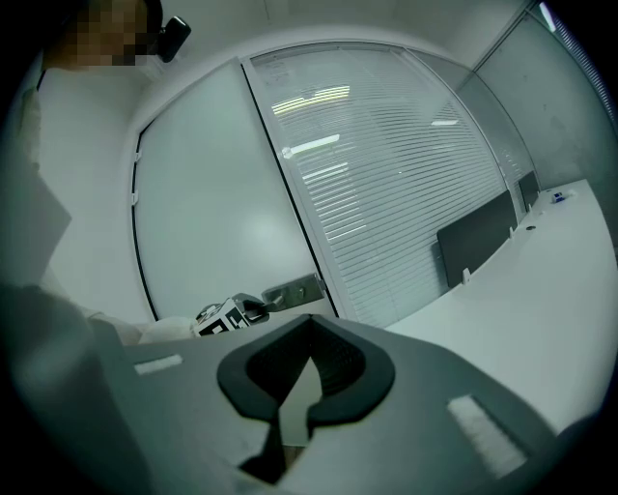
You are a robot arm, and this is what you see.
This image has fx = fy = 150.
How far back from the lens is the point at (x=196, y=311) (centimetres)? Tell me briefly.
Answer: The point at (x=196, y=311) sits 47 centimetres from the camera.
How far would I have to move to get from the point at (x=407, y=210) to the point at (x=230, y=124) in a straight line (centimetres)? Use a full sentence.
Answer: A straight line from the point at (x=407, y=210) to the point at (x=230, y=124) would be 82 centimetres long.
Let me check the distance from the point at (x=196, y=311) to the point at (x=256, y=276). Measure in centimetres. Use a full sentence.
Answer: As the crow flies, the point at (x=196, y=311) to the point at (x=256, y=276) is 33 centimetres.
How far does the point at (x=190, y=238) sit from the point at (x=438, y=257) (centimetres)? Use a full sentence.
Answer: The direct distance between the point at (x=438, y=257) and the point at (x=190, y=238) works out to 98 centimetres.
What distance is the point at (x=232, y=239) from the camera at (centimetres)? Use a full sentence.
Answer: The z-distance from the camera to the point at (x=232, y=239) is 48 centimetres.
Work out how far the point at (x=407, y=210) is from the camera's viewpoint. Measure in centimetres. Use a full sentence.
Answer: The point at (x=407, y=210) has a depth from the camera of 47 centimetres.
